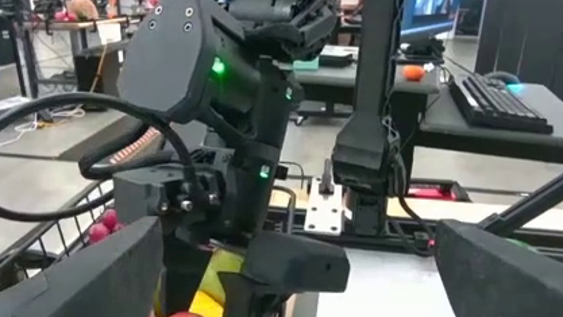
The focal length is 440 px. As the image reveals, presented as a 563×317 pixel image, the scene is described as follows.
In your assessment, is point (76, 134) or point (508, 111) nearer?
point (508, 111)

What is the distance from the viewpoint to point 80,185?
258.8 cm

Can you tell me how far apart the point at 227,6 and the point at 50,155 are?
3.12 m

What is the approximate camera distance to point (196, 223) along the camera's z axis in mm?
280

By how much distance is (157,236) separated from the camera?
0.331ft

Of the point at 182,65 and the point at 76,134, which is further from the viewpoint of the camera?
the point at 76,134

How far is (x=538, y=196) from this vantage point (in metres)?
0.54

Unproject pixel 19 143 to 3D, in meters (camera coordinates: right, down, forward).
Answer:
(-1.967, -0.112, 3.177)

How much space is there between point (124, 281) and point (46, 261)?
49.1cm

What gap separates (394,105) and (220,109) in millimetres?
778

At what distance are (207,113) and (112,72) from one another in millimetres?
4024

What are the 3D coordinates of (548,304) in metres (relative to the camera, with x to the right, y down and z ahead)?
(0.043, 0.024, 0.072)

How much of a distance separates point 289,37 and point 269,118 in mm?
54

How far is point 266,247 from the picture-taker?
0.25m

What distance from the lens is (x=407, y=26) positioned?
0.93 meters

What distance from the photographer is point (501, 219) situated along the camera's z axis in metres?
0.55

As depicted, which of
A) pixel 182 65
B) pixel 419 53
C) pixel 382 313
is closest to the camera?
pixel 182 65

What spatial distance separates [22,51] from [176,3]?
408.7cm

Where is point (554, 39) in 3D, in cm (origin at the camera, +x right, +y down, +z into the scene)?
(208.2, -90.9, 341.6)

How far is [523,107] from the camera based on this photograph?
3.163ft

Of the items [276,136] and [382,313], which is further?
[382,313]

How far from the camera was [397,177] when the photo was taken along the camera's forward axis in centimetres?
56.7

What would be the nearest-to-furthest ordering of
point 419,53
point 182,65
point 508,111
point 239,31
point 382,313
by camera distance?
point 182,65
point 239,31
point 382,313
point 508,111
point 419,53
